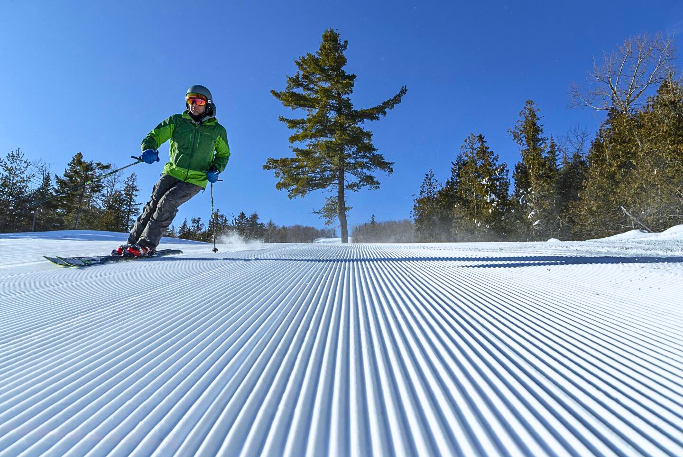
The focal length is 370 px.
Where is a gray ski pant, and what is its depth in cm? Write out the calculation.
Location: (161, 209)
Opposite edges: (133, 243), (182, 181)
Apparent span = sqrt((182 - 133)^2 + (243 - 181)^2) = 79 px
Physical span: about 75.2 cm
Depth = focal length * physical span / apparent span = 370 * 75.2 / 79 = 352.2 cm
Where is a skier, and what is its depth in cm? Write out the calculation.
Location: (181, 167)
Opposite edges: (137, 256), (209, 92)
Apparent span = sqrt((209 - 137)^2 + (256 - 92)^2) = 179 px
Physical span: about 167.4 cm
Depth = focal length * physical span / apparent span = 370 * 167.4 / 179 = 346.0 cm
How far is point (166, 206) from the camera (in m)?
3.466
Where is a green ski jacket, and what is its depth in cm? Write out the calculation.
Location: (190, 147)
Opposite edges: (149, 132), (227, 159)
Apparent span = sqrt((227 - 149)^2 + (159 - 132)^2) = 83 px
Physical span: about 77.0 cm
Depth = focal length * physical span / apparent span = 370 * 77.0 / 83 = 343.3 cm
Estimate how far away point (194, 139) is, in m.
3.452
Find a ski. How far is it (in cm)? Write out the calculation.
Location: (105, 259)
Opposite edges: (43, 256), (181, 252)
Apparent span = sqrt((181 - 43)^2 + (256 - 252)^2) = 138 px
Physical span: about 119.9 cm
Depth = focal length * physical span / apparent span = 370 * 119.9 / 138 = 321.5 cm
